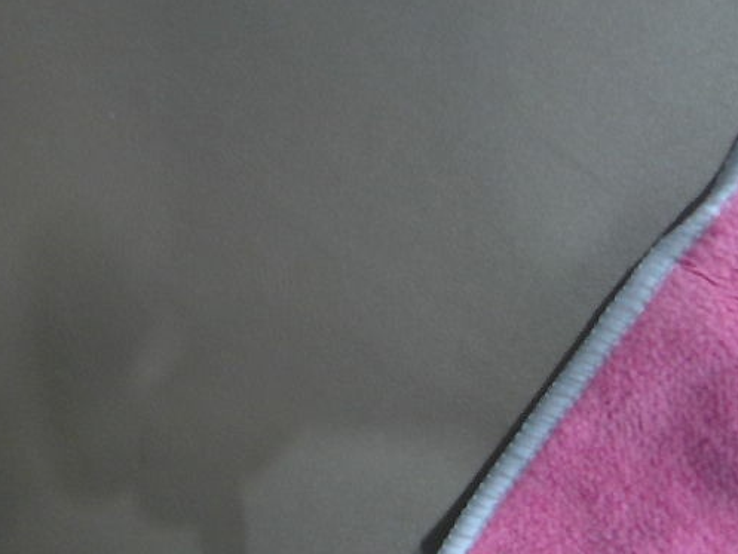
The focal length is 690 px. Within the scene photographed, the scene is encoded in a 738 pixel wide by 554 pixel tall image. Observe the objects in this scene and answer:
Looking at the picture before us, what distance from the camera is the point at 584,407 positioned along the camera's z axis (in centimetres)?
15.7

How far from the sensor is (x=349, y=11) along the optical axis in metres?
0.157

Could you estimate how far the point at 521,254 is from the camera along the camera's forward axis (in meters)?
0.158

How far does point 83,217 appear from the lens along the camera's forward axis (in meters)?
0.161

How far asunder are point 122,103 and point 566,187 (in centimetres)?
10.4

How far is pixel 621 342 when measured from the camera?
0.510 ft

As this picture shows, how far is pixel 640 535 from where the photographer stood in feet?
0.516

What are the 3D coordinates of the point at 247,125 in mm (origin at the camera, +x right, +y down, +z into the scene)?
(-28, -35, 159)

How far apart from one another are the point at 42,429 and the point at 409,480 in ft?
0.284

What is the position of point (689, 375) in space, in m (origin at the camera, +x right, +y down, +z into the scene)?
(0.072, 0.022, 0.154)

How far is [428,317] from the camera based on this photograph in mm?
160

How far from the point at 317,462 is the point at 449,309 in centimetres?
4.7

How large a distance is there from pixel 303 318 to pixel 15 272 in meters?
0.068

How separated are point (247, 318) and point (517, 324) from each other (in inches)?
2.46

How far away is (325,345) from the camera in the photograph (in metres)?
0.161

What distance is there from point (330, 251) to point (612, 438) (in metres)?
0.077

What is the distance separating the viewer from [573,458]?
0.516ft

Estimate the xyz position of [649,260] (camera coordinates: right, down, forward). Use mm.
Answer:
(64, -4, 155)
